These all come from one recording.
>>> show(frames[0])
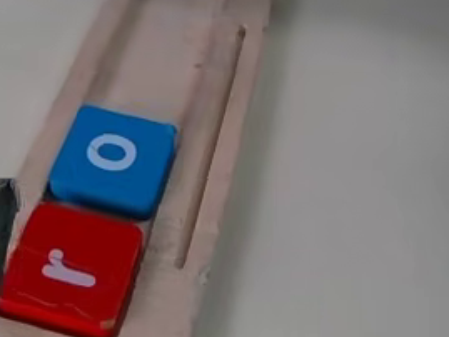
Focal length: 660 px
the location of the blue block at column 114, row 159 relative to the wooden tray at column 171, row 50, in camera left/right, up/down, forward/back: 2 centimeters to the left, 4 centimeters down and 4 centimeters back
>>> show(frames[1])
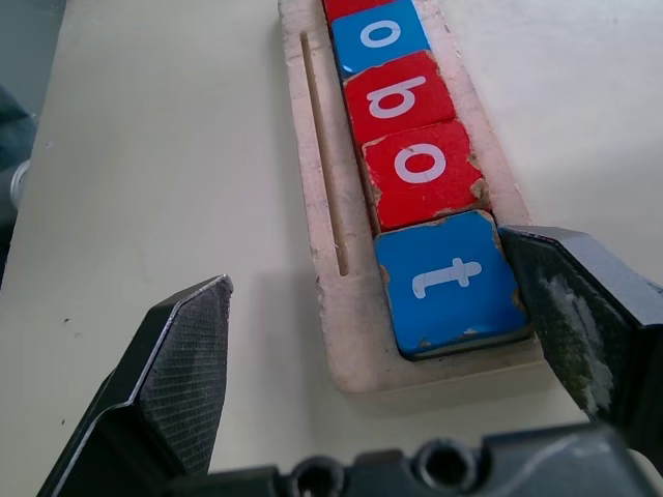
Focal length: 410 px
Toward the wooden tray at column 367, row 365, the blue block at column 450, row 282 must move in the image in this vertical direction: down.
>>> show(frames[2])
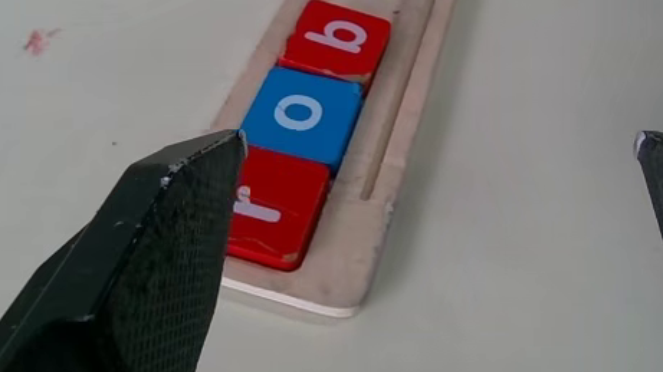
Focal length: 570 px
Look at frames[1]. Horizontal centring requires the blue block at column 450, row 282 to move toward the left.
